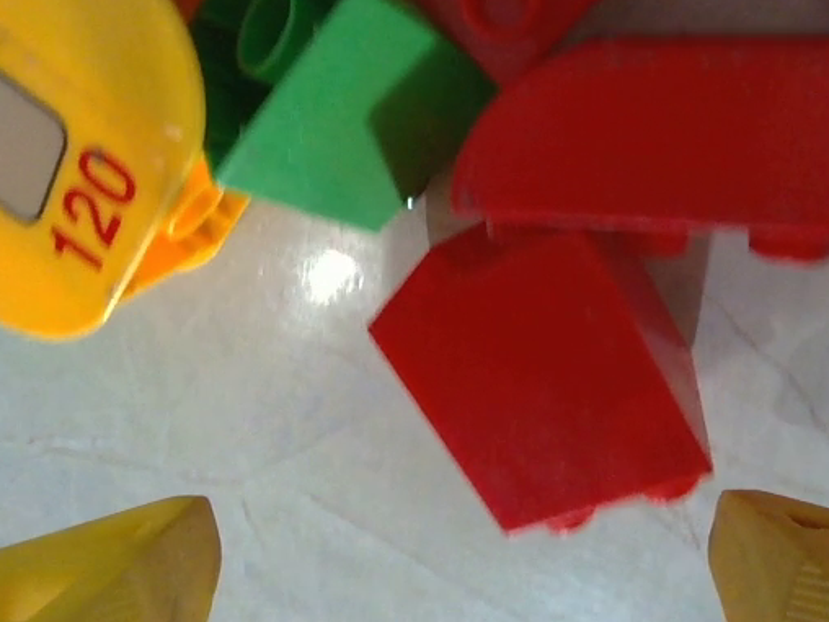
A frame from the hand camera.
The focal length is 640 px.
**If this image were a map with north pointing down, which of the long red block at <798, 142> or the studded red block at <537, 350> would lie further north?**
The studded red block.

**In a frame centered on the long red block at <798, 142> with image x pointing right, is the x coordinate of the green block at <341, 98> negative or positive?**
Negative.

**Suppose the camera were aimed squarely at the long red block at <798, 142>. Which way, right or left, should it pan to center the green block at <341, 98>?**
Left.

